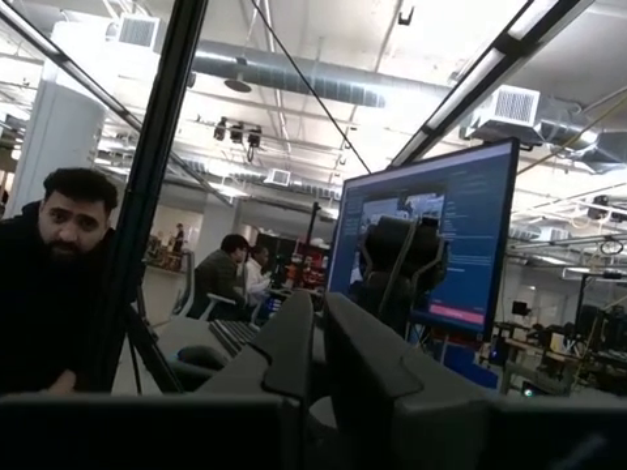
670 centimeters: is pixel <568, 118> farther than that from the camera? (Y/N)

N

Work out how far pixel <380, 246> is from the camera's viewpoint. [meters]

0.47 meters

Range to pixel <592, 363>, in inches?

166 inches

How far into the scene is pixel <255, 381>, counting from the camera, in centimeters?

6 centimeters

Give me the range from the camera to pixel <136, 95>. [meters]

3.54 meters

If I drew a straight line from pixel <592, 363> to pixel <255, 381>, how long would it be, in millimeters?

5073 millimeters

